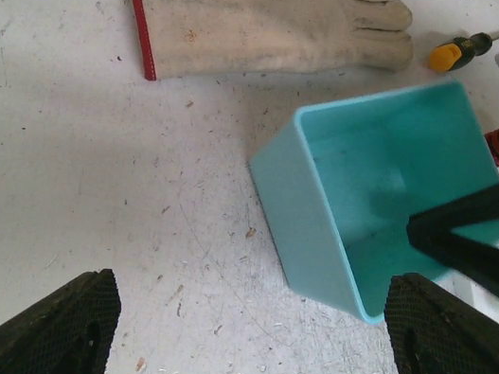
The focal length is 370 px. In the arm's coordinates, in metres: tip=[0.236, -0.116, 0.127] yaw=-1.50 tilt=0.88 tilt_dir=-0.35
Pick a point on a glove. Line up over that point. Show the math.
Glove: pixel (227, 1)
Spot straight below the gripper: (159, 294)
Gap right in the image ≈ 0.027 m
Gap up in the image ≈ 0.191 m
Image right, in the arm's axes = (cos(yaw), sin(yaw)) = (cos(-1.50), sin(-1.50)) = (0.071, -0.997)
Image up, in the arm's axes = (-sin(yaw), cos(yaw)) = (0.997, 0.071)
Move = gap right × image right + gap up × image up = 0.027 × (0.071, -0.997) + 0.191 × (0.997, 0.071) = (0.192, -0.013) m
Goal = tip + move = (0.236, -0.116) + (0.192, -0.013) = (0.428, -0.129) m
Length of the move = √(0.192² + (-0.013)²) = 0.192 m
Already lined up (within 0.02 m)? 0.192 ≥ 0.02, so no
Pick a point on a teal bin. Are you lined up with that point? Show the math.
Teal bin: pixel (354, 165)
Spot straight below the gripper: (159, 294)
Gap right in the image ≈ 0.137 m
Gap up in the image ≈ 0.093 m
Image right, in the arm's axes = (cos(yaw), sin(yaw)) = (cos(-1.50), sin(-1.50)) = (0.071, -0.997)
Image up, in the arm's axes = (-sin(yaw), cos(yaw)) = (0.997, 0.071)
Move = gap right × image right + gap up × image up = 0.137 × (0.071, -0.997) + 0.093 × (0.997, 0.071) = (0.102, -0.130) m
Goal = tip + move = (0.236, -0.116) + (0.102, -0.130) = (0.338, -0.246) m
Length of the move = √(0.102² + (-0.130)²) = 0.165 m
Lined up (within 0.02 m)? 0.165 ≥ 0.02, so no
